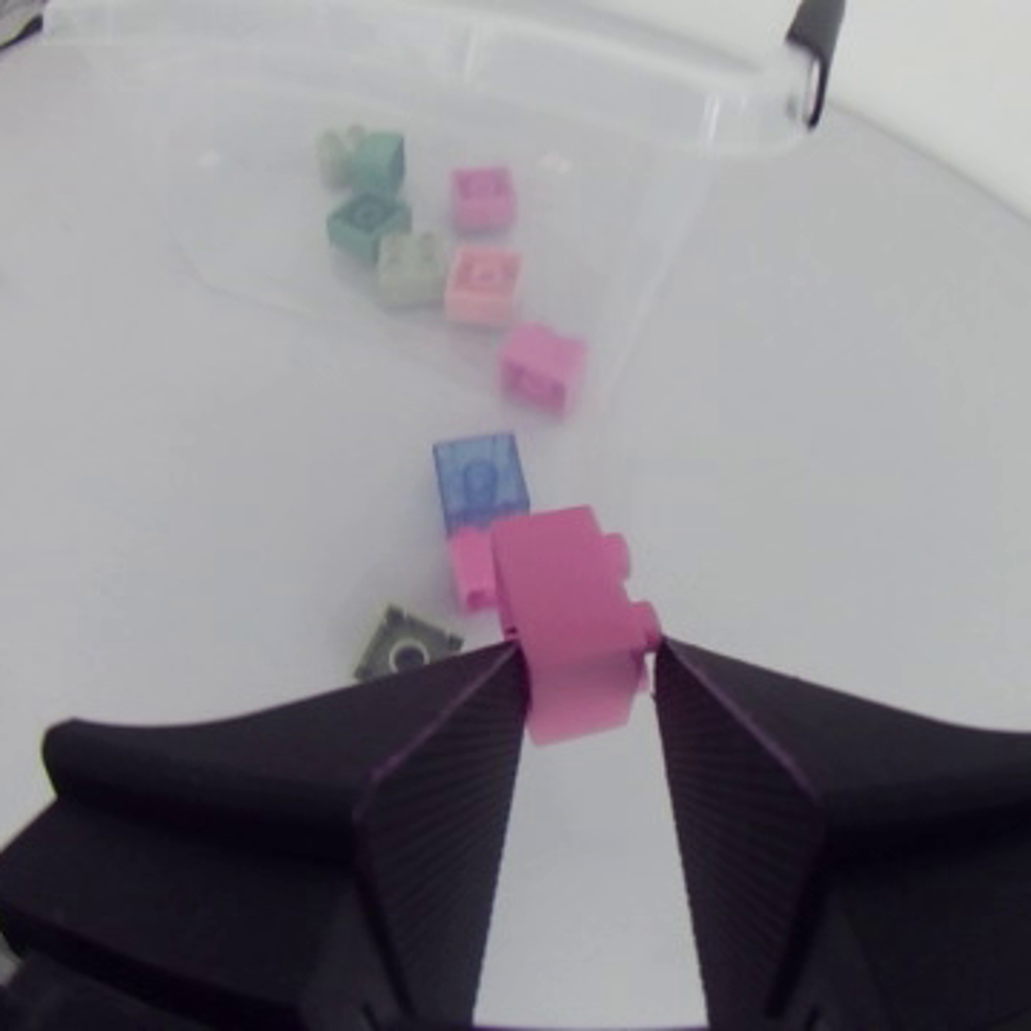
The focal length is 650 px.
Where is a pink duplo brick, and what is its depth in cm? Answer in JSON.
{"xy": [585, 631], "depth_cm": 10.1}
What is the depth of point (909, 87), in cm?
44.3
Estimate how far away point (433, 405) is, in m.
0.272
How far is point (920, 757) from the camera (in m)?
0.048
